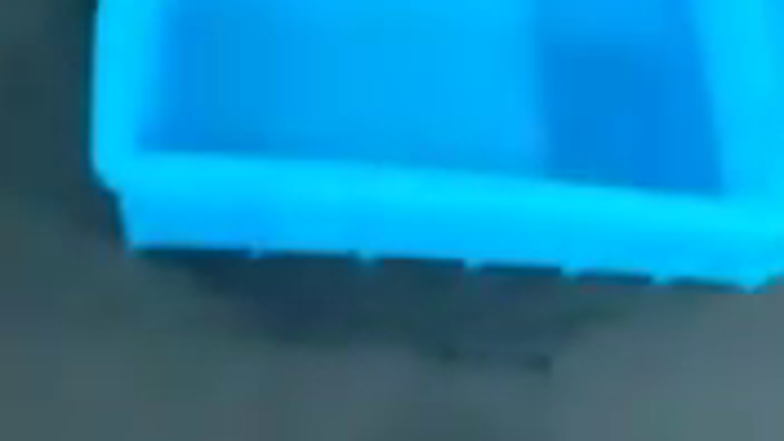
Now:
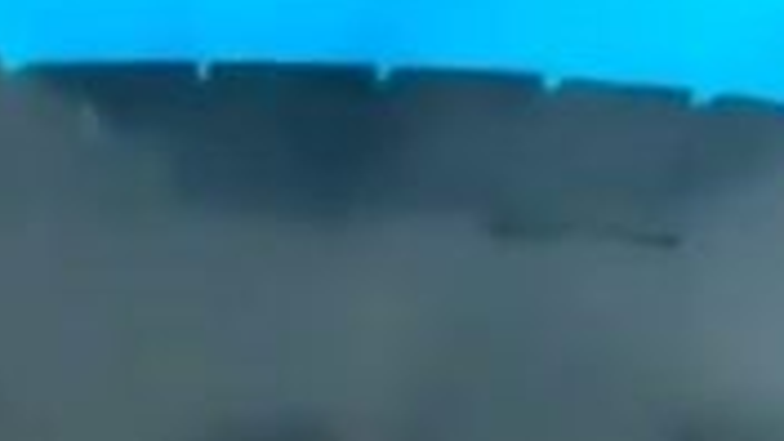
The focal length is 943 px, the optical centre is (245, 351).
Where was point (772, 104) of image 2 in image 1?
[620, 274]
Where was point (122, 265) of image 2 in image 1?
[203, 372]
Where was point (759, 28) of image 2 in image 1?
[595, 234]
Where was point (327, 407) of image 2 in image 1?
out of view
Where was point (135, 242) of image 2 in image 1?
[211, 359]
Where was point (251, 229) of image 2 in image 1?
[282, 354]
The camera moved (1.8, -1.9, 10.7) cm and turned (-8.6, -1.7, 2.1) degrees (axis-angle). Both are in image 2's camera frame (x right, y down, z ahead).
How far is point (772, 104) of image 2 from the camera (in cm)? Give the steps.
In image 1: (620, 274)
Lens distortion: too large to triangulate
Depth ~ 18.0 cm
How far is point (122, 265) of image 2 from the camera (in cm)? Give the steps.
In image 1: (203, 372)
Lens distortion: small
With the camera's turn undone = (203, 372) rotated by (8.6, 1.7, -2.1) degrees = (229, 231)
Shift in x = 229 - 122 = 107 px
Pixels from centre = 229 - 245 = -16 px
Depth = (focal length * move right - pixels from centre * move ahead) / shift = (943 * 1.8 - (-16) * 10.7) / 107 = (1697.4 - (-171.2)) / 107 = 1868.6 / 107 = 17.5 cm
